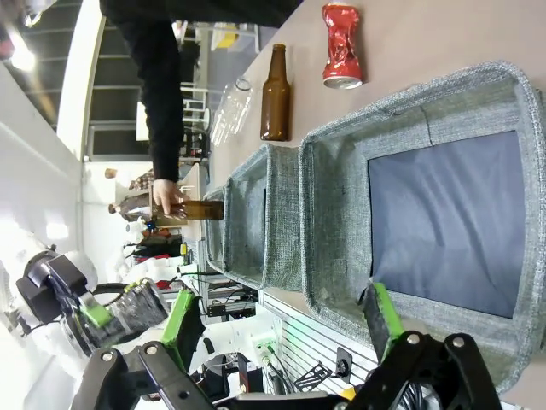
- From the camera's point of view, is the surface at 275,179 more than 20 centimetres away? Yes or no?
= Yes.
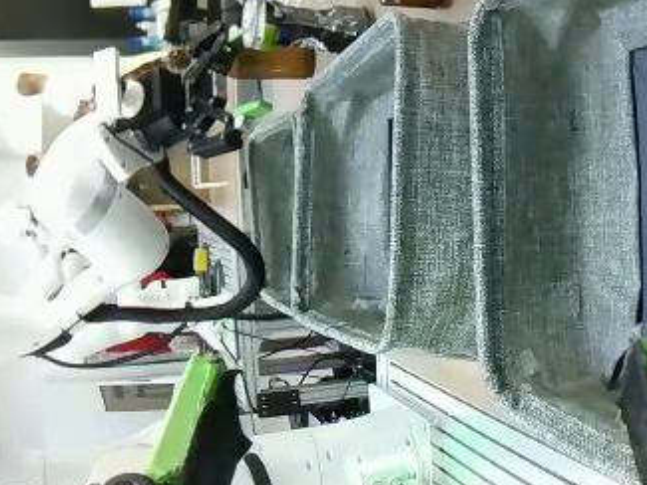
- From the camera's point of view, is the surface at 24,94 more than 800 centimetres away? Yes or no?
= No.
